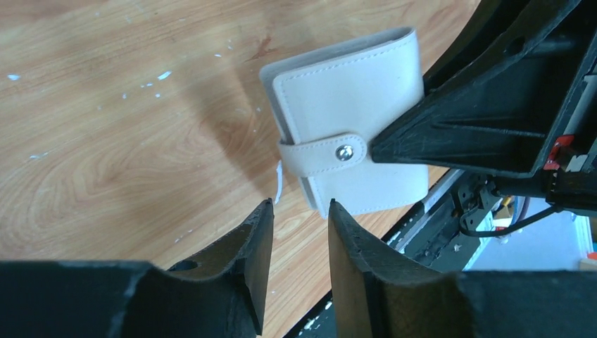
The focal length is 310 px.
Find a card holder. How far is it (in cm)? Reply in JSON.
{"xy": [343, 88], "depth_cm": 14.7}
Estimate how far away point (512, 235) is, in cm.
46.5
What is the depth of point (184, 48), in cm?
19.3
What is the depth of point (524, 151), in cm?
15.1
